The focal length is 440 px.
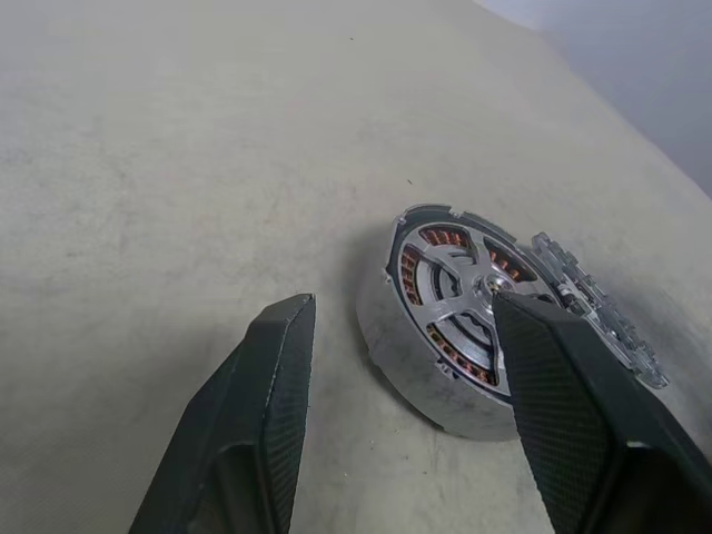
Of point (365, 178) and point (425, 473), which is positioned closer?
point (425, 473)

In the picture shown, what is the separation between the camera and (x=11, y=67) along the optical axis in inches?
5.87

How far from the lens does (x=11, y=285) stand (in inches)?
4.15

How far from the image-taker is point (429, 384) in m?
0.127

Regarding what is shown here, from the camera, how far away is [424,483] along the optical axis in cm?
12.3

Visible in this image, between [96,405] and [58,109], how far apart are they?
4.24 inches

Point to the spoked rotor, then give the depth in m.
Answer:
(463, 292), 0.147 m

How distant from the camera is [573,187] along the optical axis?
326 mm

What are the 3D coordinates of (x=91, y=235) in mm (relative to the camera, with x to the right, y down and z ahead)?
(-75, -10, 124)

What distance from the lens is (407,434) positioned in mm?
130

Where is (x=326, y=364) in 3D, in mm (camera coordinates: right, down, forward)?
(-9, 29, 133)

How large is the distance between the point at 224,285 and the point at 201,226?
0.024 m

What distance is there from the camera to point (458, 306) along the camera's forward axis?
0.465 ft

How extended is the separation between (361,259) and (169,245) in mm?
68

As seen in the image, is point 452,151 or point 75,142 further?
point 452,151

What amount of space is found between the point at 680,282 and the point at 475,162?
175 millimetres

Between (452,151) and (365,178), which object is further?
(452,151)

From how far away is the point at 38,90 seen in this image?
148 millimetres
